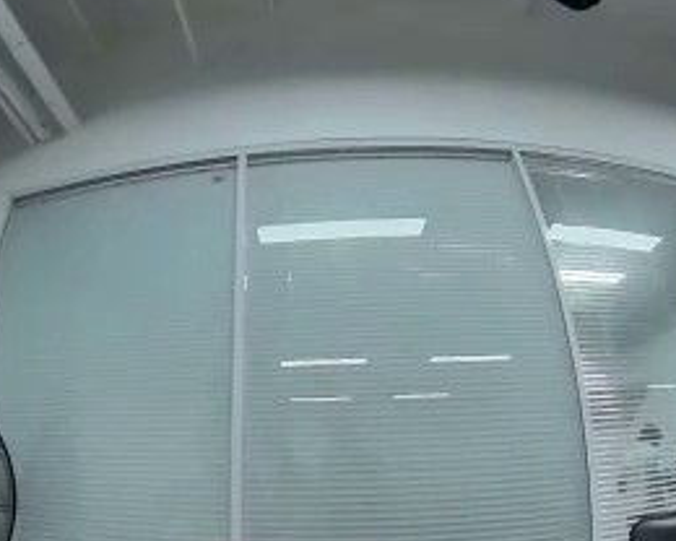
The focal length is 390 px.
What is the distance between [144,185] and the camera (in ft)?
4.722

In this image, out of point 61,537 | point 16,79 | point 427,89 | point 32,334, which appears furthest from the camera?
point 427,89

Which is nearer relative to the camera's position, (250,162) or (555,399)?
(555,399)

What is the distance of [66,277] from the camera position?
1.226 metres

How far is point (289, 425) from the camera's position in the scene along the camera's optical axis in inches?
40.55

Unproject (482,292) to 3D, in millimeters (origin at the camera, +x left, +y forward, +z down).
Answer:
(-463, 1289, 57)

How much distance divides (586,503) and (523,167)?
1207 mm

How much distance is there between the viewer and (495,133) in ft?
5.426

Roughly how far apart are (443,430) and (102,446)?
3.334 feet

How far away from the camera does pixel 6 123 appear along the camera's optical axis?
63.19 inches

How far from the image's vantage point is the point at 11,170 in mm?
1477

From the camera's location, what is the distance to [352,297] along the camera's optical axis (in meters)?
1.244

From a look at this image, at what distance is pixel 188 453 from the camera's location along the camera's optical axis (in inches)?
37.80

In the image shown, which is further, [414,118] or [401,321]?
[414,118]

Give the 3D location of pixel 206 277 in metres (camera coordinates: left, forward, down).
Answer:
(0.421, 1.250, 0.009)

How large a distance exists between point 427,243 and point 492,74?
1.071 meters

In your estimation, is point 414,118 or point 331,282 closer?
point 331,282

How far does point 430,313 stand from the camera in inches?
48.70

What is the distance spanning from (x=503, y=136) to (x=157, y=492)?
1816mm

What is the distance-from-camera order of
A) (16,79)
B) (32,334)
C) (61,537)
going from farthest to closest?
(16,79)
(32,334)
(61,537)

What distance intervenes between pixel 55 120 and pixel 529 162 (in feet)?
6.460

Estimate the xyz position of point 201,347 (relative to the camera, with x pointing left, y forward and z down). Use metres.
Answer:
(0.410, 1.127, 0.221)

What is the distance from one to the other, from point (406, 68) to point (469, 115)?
367 millimetres
